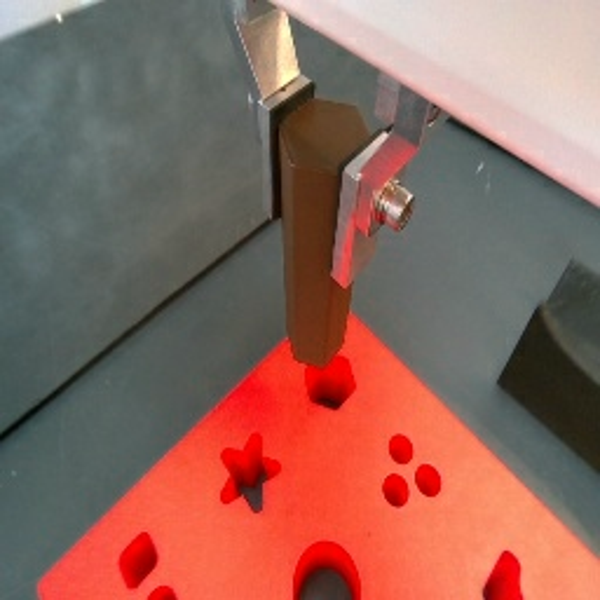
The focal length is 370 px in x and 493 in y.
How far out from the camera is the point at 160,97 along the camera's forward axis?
35.0cm

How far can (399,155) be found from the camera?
107 millimetres

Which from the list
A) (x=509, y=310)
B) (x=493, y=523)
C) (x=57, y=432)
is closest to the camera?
(x=493, y=523)

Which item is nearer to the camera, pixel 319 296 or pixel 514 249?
pixel 319 296

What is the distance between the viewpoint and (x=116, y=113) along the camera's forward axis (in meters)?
0.332

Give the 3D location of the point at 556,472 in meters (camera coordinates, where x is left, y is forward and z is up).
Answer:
(-0.188, 0.260, -0.091)

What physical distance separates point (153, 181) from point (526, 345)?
1.083 feet

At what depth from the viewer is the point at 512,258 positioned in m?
0.364

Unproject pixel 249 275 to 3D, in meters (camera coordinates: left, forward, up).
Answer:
(0.044, 0.373, 0.021)

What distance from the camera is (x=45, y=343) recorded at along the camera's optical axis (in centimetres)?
30.6

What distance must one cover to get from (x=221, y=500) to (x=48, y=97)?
0.289 m

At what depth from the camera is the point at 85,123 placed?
321 millimetres

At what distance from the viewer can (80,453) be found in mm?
287

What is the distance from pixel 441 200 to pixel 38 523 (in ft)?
1.427

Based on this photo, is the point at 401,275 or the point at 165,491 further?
the point at 401,275

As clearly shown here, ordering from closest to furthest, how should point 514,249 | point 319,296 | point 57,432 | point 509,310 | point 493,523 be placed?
point 319,296, point 493,523, point 57,432, point 509,310, point 514,249

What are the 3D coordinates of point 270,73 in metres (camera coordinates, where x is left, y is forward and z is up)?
(0.008, 0.124, 0.058)

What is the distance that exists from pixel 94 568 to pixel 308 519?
0.119 m

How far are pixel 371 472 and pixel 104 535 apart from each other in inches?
6.19

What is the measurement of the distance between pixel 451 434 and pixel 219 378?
0.184 m

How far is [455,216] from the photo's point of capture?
0.399 metres

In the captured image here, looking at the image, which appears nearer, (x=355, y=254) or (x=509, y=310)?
(x=355, y=254)

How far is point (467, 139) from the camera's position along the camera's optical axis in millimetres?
469
